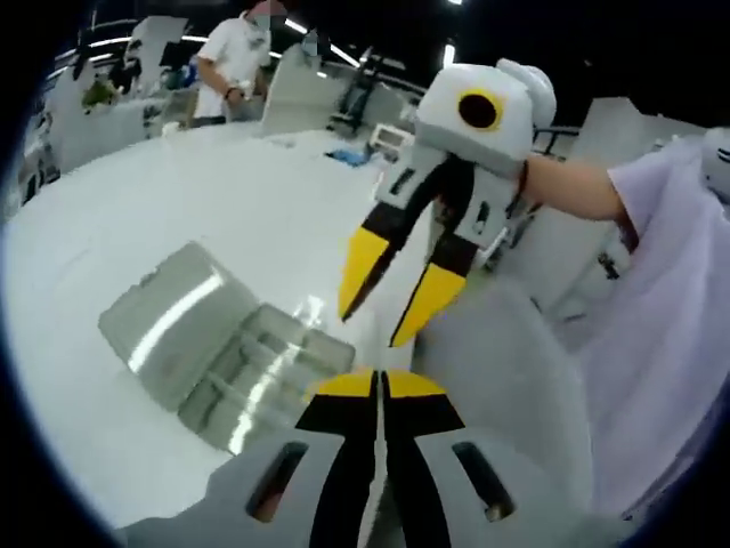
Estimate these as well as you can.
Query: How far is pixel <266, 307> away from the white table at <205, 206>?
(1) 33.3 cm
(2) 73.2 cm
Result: (1) 33.3 cm
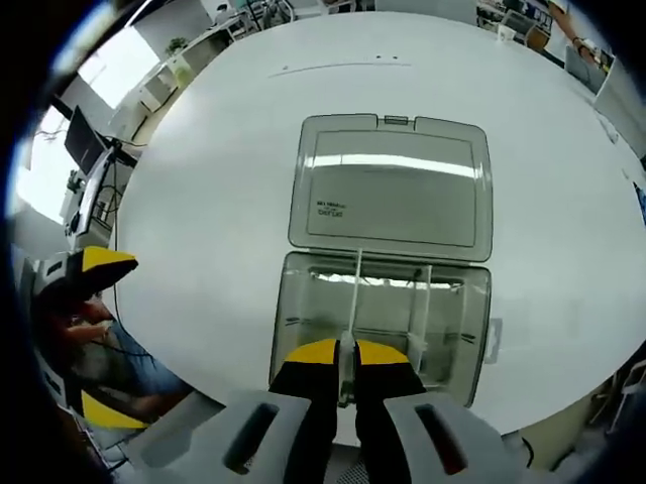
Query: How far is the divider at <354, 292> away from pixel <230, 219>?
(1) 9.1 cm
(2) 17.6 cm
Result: (2) 17.6 cm
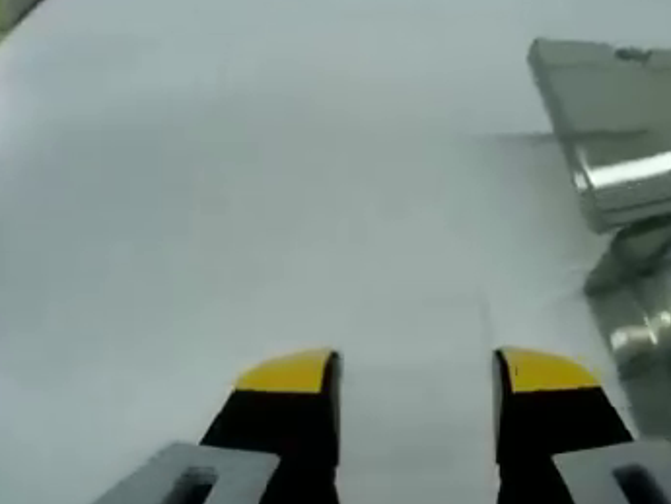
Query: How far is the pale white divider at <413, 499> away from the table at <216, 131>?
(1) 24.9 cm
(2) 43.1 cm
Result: (1) 24.9 cm
